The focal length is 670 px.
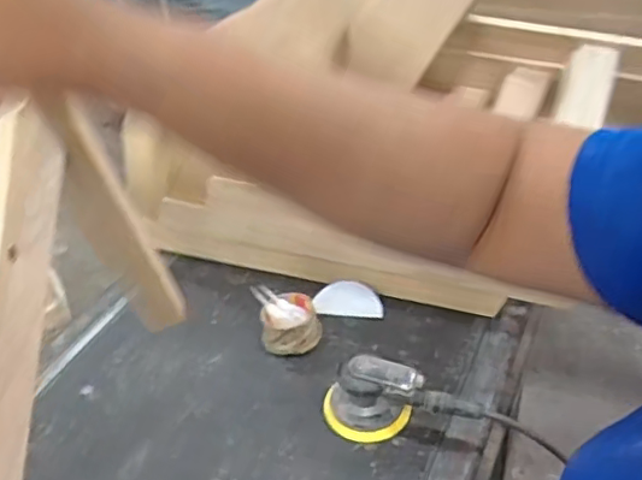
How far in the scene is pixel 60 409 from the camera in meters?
1.002

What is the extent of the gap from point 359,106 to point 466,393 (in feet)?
2.385

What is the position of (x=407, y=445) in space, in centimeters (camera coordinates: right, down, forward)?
(11.4, 27.2, 88.6)

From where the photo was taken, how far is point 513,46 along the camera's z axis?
1206 mm

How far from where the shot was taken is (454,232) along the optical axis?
1.344ft

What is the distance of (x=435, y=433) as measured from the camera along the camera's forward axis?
90.0 centimetres

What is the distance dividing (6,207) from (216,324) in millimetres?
654

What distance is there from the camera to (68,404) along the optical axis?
1006mm

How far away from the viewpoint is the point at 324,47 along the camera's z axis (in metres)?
1.138

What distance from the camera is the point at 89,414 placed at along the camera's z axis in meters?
0.986

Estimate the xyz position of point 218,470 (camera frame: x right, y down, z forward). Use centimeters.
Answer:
(-13.5, 30.6, 88.3)

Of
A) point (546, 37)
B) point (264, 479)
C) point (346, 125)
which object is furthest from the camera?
point (546, 37)

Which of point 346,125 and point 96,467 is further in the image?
point 96,467

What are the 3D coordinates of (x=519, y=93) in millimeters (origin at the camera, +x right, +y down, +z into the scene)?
(370, -274, 1261)

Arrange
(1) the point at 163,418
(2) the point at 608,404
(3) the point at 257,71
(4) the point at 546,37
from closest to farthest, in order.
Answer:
1. (3) the point at 257,71
2. (1) the point at 163,418
3. (4) the point at 546,37
4. (2) the point at 608,404

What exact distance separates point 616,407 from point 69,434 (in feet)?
4.481

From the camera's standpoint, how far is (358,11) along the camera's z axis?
1.027 metres

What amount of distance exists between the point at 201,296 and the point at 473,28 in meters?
0.669

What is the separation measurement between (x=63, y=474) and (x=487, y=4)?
4.293 feet

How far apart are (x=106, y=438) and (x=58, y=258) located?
104.2cm

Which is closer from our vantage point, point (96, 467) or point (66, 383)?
point (96, 467)

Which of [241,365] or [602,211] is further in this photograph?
[241,365]

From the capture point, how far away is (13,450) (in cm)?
41.4
